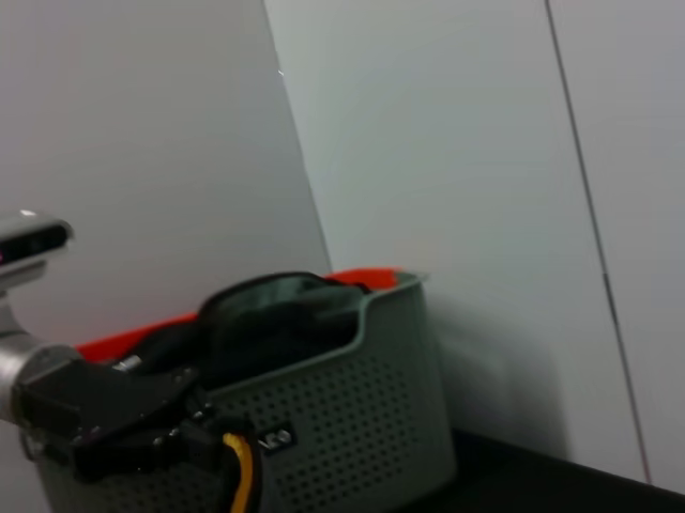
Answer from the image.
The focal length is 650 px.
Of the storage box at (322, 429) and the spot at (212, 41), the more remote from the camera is the spot at (212, 41).
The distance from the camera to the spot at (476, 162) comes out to 0.617 metres.
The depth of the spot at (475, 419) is 0.709 metres.
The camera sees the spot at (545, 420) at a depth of 0.622 metres.
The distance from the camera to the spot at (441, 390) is 0.593 metres.
